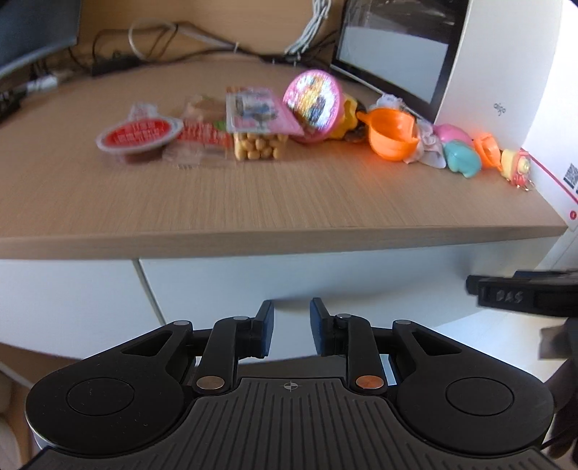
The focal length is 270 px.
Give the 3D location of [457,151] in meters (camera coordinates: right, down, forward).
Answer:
(0.162, -0.089, 0.213)

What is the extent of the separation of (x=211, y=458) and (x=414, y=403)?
4.6 cm

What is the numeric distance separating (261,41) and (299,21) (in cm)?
11.0

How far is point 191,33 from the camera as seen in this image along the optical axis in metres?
0.441

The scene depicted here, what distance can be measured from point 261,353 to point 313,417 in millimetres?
52

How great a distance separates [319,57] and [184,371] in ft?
2.368

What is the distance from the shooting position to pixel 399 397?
5.3 cm

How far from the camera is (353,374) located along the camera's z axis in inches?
2.51

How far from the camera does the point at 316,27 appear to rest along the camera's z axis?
50.4cm

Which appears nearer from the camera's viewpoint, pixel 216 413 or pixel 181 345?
pixel 216 413

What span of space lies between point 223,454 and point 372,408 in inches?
1.33

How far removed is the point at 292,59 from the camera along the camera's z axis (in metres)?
0.553

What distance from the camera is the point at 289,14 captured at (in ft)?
1.543

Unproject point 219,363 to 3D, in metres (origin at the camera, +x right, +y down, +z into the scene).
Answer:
(-0.020, 0.034, 0.069)

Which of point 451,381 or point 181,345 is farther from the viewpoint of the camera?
point 181,345

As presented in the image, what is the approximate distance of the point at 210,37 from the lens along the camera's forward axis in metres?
0.466

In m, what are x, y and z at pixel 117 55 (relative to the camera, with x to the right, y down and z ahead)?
(-0.390, -0.421, 0.393)

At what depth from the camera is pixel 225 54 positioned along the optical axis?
50.4 cm

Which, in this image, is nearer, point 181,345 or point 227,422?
point 227,422

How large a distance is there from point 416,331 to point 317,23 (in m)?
0.709

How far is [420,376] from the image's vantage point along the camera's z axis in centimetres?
5.9
